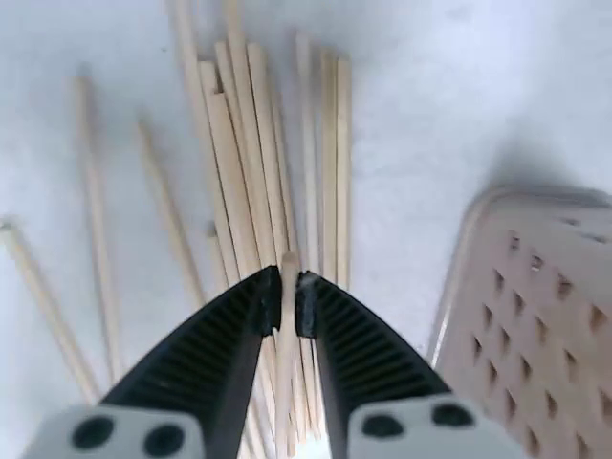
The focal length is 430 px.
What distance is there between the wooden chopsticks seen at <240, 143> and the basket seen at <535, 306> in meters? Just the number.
0.121
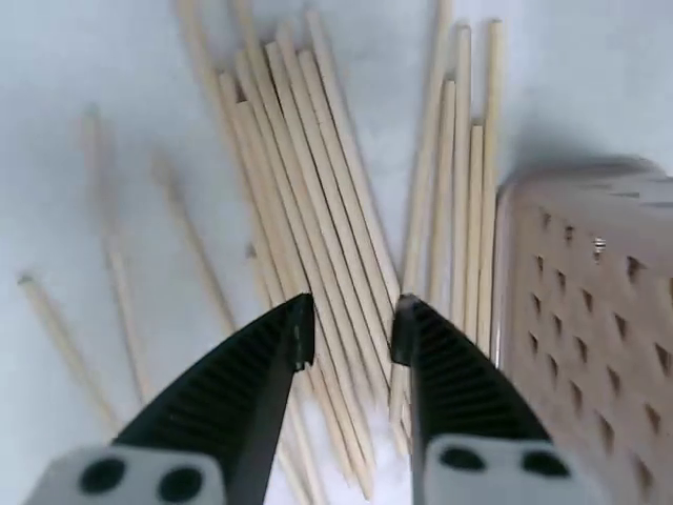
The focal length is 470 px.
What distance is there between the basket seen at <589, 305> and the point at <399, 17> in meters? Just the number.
0.120
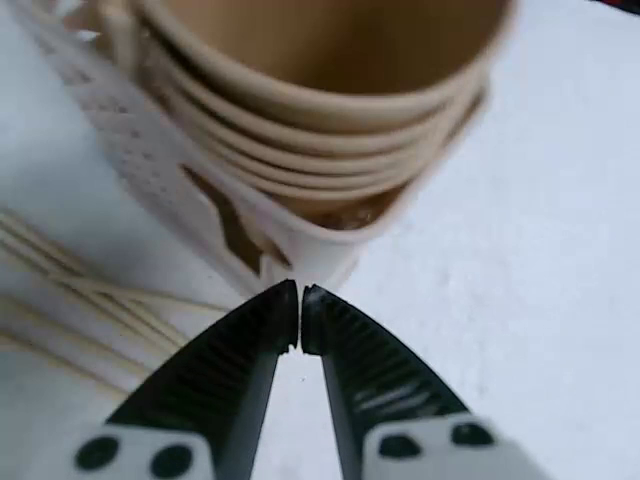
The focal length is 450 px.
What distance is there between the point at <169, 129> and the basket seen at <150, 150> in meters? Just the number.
0.046
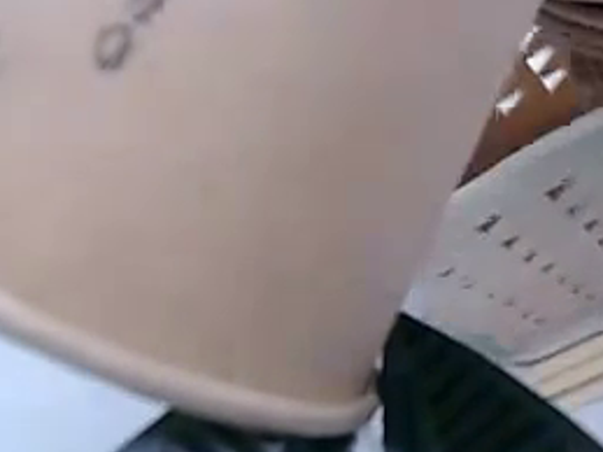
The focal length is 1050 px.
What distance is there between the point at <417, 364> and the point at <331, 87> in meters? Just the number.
0.053
